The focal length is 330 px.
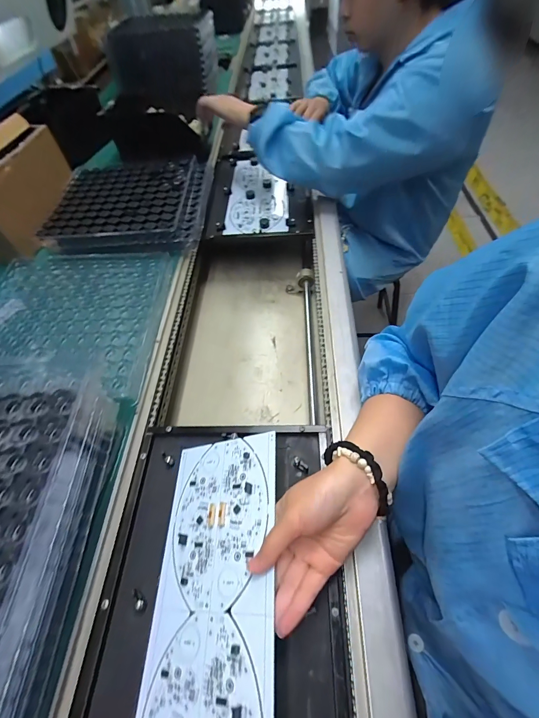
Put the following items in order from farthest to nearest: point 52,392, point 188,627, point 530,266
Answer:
1. point 52,392
2. point 188,627
3. point 530,266

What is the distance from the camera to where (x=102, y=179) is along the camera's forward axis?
715 mm

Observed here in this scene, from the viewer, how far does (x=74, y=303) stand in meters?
0.53

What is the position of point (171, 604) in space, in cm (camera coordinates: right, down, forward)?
(-9.4, 23.7, 31.3)

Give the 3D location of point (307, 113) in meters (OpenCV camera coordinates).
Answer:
(0.094, -0.600, 0.795)

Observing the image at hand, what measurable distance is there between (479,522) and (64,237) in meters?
0.71

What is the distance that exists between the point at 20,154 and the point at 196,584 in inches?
30.26

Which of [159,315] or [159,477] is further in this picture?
[159,315]

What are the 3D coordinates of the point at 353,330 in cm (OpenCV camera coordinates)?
(12.7, -4.3, 49.0)

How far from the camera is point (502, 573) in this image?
0.691 ft

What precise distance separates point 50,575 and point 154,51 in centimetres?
142.2

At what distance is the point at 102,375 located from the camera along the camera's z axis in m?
0.44

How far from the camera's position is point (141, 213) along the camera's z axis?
619mm

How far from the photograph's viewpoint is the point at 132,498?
38.1cm

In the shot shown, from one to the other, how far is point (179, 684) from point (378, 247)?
0.92 m

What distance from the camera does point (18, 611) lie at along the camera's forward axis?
0.23 m

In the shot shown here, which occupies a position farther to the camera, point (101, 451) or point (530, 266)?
point (101, 451)

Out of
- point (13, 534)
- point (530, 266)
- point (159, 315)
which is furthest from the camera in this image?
point (159, 315)

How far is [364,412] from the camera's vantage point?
1.160 feet

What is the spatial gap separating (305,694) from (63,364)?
1.498 feet

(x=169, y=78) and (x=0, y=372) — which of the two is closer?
(x=0, y=372)

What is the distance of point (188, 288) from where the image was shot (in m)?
0.59

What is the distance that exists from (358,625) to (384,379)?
23.5 centimetres
